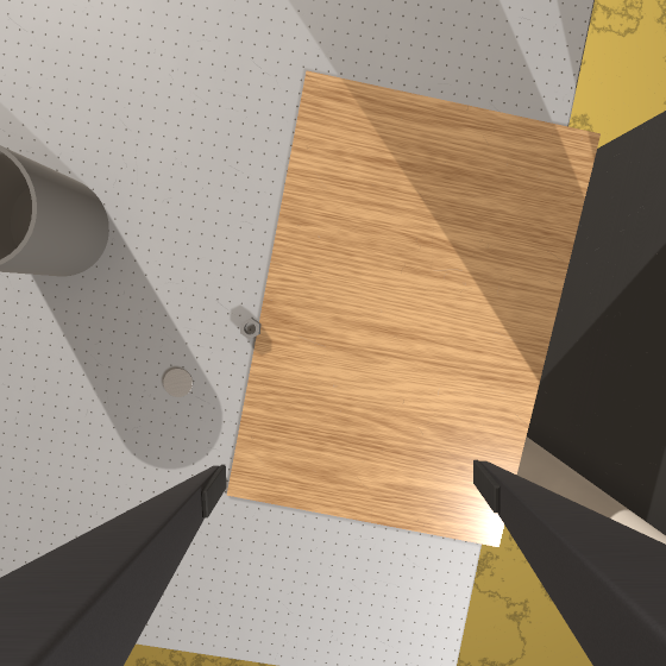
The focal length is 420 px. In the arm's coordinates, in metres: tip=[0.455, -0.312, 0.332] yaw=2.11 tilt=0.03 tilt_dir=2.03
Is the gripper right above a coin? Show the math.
Coin: at (177, 382)
Spot straight below the gripper: (337, 362)
Gap right in the picture ~ -0.142 m
Gap up in the picture ~ -0.014 m
Picture right, in the arm's axes = (cos(yaw), sin(yaw)) = (cos(2.11), sin(2.11)) = (-0.513, 0.858)
Picture up, in the arm's axes = (-sin(yaw), cos(yaw)) = (-0.858, -0.513)
Move = gap right * picture right + gap up * picture up = -0.142 * (-0.513, 0.858) + (-0.014) * (-0.858, -0.513) = (0.085, -0.115) m
New position = tip + move = (0.455, -0.312) + (0.085, -0.115) = (0.540, -0.427) m
Distance to move = sqrt(0.085**2 + (-0.115)**2) = 0.143 m
Lined up (within 0.02 m)? 0.143 >= 0.02, so no
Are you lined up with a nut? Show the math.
Nut: at (244, 328)
Spot straight below the gripper: (337, 362)
Gap right in the picture ~ -0.080 m
Gap up in the picture ~ 0.032 m
Picture right, in the arm's axes = (cos(yaw), sin(yaw)) = (cos(2.11), sin(2.11)) = (-0.513, 0.858)
Picture up, in the arm's axes = (-sin(yaw), cos(yaw)) = (-0.858, -0.513)
Move = gap right * picture right + gap up * picture up = -0.080 * (-0.513, 0.858) + 0.032 * (-0.858, -0.513) = (0.014, -0.085) m
New position = tip + move = (0.455, -0.312) + (0.014, -0.085) = (0.469, -0.397) m
Distance to move = sqrt(0.014**2 + (-0.085)**2) = 0.086 m
Lined up (within 0.02 m)? 0.086 >= 0.02, so no
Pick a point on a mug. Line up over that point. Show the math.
Mug: at (56, 220)
Spot straight below the gripper: (337, 362)
Gap right in the picture ~ -0.196 m
Gap up in the picture ~ 0.117 m
Picture right, in the arm's axes = (cos(yaw), sin(yaw)) = (cos(2.11), sin(2.11)) = (-0.513, 0.858)
Picture up, in the arm's axes = (-sin(yaw), cos(yaw)) = (-0.858, -0.513)
Move = gap right * picture right + gap up * picture up = -0.196 * (-0.513, 0.858) + 0.117 * (-0.858, -0.513) = (0.000, -0.228) m
New position = tip + move = (0.455, -0.312) + (0.000, -0.228) = (0.455, -0.540) m
Distance to move = sqrt(0.000**2 + (-0.228)**2) = 0.228 m
Lined up before moving (within 0.02 m)? 0.228 >= 0.02, so no
